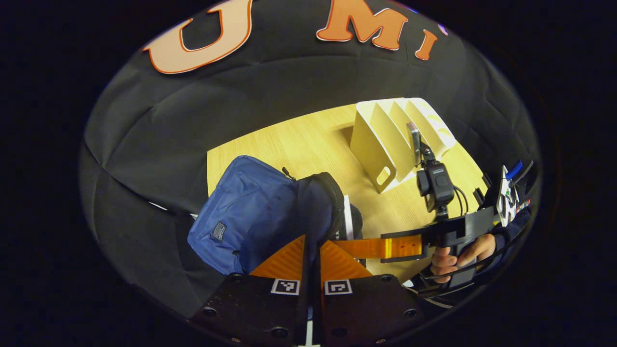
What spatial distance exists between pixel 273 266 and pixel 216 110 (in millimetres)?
530

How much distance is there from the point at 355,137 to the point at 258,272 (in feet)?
1.584

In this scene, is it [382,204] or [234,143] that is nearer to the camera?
[382,204]

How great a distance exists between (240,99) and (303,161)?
1.077 feet

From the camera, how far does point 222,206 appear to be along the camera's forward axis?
34.3 centimetres

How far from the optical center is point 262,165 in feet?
1.289

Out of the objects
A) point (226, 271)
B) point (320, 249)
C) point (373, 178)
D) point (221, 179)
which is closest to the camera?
point (320, 249)

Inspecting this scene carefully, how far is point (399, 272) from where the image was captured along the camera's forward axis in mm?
321

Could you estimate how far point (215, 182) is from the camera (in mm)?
509

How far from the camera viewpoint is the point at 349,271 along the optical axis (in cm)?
8.0

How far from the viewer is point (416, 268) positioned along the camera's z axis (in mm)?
317

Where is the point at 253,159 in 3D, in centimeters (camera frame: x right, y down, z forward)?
(-14.6, -5.0, 39.7)

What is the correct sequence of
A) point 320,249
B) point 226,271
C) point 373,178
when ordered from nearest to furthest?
point 320,249, point 226,271, point 373,178

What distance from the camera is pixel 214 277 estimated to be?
0.403m

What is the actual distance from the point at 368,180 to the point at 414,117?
1.107 feet

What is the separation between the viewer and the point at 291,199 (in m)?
0.367

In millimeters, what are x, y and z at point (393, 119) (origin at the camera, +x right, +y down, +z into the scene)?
(315, -233, 470)

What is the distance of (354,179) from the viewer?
1.586 ft

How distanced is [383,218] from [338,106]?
0.582 meters

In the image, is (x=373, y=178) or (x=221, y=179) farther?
(x=373, y=178)

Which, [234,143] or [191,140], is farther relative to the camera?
[234,143]

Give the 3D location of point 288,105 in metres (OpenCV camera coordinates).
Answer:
(-0.073, -0.301, 0.524)

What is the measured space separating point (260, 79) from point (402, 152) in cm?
49.2
